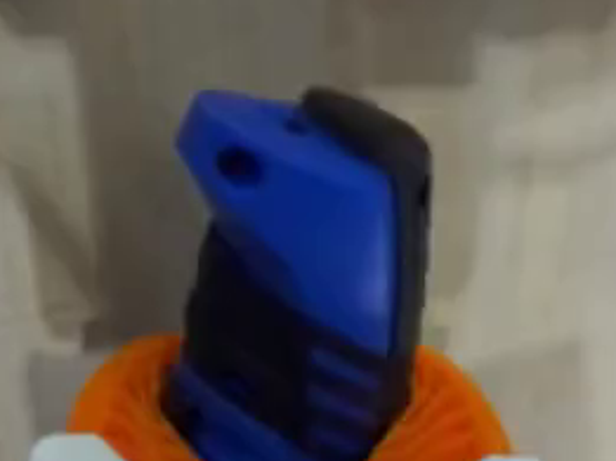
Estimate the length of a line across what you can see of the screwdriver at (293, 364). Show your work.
True size ≈ 4.5 cm
Edges: (179, 360), (410, 370)
Size in pixels = √((410 - 179)² + (370 - 360)²) = 231 px
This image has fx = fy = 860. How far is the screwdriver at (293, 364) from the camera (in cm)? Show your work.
Distance from the camera = focal length · true size / size in pixels = 860 · 4.5 / 231 = 16.8 cm
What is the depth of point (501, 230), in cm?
21.5
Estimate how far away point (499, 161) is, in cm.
20.7
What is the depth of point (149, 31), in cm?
18.4
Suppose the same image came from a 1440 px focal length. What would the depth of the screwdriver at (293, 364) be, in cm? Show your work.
Distance from the camera = focal length · true size / size in pixels = 1440 · 4.5 / 231 = 28.1 cm
